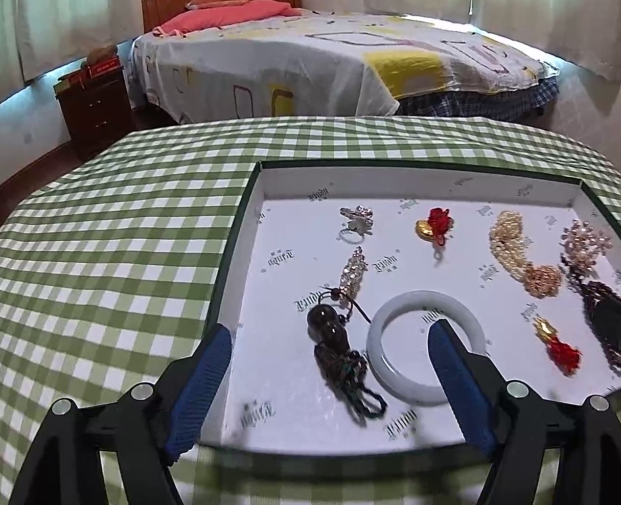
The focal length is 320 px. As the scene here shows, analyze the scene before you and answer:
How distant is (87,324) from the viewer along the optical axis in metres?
0.181

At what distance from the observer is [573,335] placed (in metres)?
0.154

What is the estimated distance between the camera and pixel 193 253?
227 millimetres

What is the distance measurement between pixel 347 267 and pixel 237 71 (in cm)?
72.6

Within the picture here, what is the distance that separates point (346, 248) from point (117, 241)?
200mm

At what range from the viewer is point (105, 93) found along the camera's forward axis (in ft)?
4.663

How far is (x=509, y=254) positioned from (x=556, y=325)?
0.067m

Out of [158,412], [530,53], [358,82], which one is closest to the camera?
[158,412]

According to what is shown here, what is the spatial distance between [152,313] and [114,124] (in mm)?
1988

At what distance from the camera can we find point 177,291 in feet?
0.663

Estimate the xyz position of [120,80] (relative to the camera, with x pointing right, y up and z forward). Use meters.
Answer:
(-1.176, 1.029, 1.438)

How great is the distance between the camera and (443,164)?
9.52 inches

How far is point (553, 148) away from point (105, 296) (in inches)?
25.29

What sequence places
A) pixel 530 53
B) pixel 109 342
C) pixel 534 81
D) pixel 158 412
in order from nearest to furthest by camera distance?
pixel 158 412 < pixel 109 342 < pixel 534 81 < pixel 530 53

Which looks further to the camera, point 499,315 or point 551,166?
point 551,166

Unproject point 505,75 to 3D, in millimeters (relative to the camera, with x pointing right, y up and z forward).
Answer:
(626, 577, 755)

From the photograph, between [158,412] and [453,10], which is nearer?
[158,412]

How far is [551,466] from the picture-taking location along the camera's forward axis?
101 millimetres

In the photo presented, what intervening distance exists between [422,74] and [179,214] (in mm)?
509

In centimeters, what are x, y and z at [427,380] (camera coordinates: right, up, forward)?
(6.2, -6.9, 15.0)

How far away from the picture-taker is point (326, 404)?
14.6cm

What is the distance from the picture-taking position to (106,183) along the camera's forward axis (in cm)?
31.6

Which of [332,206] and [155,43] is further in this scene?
[155,43]
